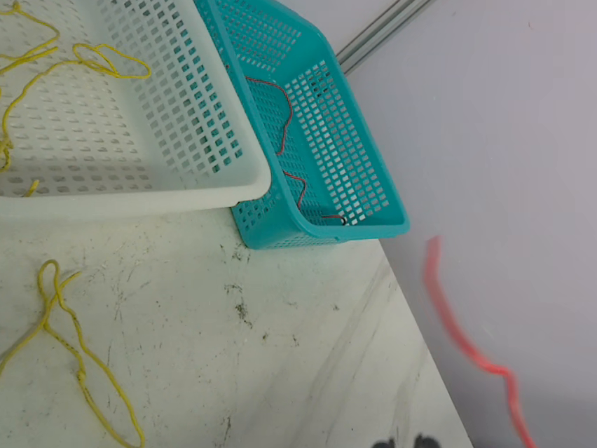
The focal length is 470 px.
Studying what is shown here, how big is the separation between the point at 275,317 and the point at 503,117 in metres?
0.486

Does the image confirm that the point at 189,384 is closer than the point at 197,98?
Yes

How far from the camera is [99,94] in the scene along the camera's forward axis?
1.712ft

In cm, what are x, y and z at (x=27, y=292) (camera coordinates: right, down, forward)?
(-18.7, 4.4, 39.7)

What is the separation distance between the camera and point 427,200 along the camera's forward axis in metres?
0.833

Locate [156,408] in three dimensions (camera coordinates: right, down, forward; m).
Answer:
(-0.106, 0.135, 0.418)

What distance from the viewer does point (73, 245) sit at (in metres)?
0.438

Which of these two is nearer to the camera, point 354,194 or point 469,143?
point 354,194

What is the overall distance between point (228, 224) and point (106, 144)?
143mm

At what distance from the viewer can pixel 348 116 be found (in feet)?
2.397

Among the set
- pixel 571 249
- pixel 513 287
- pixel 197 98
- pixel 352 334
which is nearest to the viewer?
pixel 197 98

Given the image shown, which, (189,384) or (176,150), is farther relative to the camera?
(176,150)

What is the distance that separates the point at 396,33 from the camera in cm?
86.0

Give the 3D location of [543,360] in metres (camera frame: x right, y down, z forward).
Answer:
(0.397, 0.210, 0.714)

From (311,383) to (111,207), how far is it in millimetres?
300

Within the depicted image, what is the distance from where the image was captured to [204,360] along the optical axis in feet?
1.534

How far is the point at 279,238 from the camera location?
1.760 feet

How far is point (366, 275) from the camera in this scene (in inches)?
28.77

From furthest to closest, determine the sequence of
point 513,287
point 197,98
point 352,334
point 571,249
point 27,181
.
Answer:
1. point 513,287
2. point 571,249
3. point 352,334
4. point 197,98
5. point 27,181

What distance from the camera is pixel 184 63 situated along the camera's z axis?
51.7 cm

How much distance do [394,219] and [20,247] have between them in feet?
1.430

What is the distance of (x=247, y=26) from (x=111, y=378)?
0.469m

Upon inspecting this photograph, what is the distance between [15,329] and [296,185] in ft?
1.278
